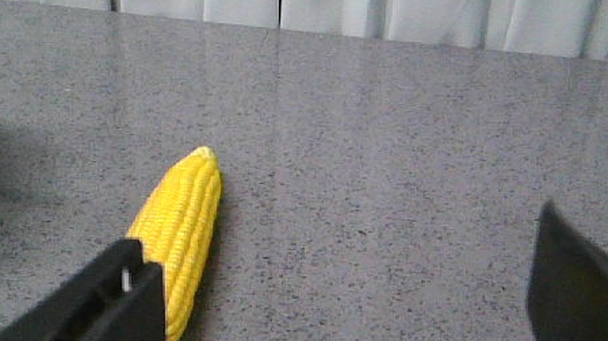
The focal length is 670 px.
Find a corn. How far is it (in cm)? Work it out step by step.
Pixel: (174, 225)
Edge pixels: (127, 230), (207, 253)
Apparent size = √((207 − 127)² + (253 − 230)²) = 83 px
True size ≈ 4.8 cm
Depth = focal length × true size / apparent size = 670 × 4.8 / 83 = 38.7 cm
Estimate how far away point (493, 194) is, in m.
0.53
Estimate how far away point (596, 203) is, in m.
0.53
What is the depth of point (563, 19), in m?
0.77
